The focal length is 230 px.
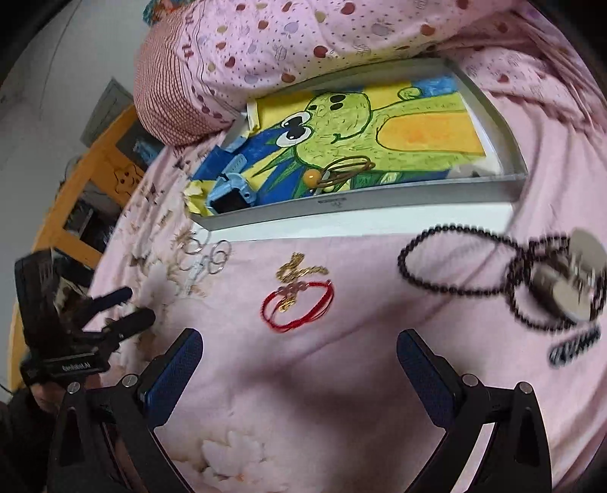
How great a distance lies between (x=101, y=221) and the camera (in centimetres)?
142.0

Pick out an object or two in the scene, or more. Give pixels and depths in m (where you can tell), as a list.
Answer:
- red string bracelet (298,307)
- shallow grey box (364,199): 0.173 m
- blue watch (231,192): 0.228 m
- gold chain (296,273)
- black bead necklace (467,266)
- dark hair clip (577,347)

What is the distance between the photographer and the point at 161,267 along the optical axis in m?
0.302

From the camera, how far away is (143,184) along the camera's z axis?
44.8 centimetres

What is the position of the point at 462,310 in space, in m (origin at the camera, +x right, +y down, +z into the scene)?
(0.102, 0.029, 0.118)

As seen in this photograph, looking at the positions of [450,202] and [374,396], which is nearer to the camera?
[374,396]

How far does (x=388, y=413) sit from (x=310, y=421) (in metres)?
0.053

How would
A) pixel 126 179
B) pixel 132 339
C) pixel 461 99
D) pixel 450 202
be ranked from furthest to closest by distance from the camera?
pixel 126 179
pixel 132 339
pixel 461 99
pixel 450 202

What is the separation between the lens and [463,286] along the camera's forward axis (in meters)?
0.123

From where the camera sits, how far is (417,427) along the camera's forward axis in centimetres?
10.2

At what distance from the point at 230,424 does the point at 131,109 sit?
0.765 metres

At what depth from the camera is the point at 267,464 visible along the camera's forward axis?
128 millimetres

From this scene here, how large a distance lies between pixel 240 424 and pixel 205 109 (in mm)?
449

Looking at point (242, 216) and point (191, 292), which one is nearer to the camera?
point (242, 216)

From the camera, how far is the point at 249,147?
1.055 feet

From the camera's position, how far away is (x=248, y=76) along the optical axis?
0.249m

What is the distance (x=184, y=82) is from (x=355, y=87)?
29.4cm

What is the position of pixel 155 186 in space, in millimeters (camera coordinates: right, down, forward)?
(-331, -179, 442)
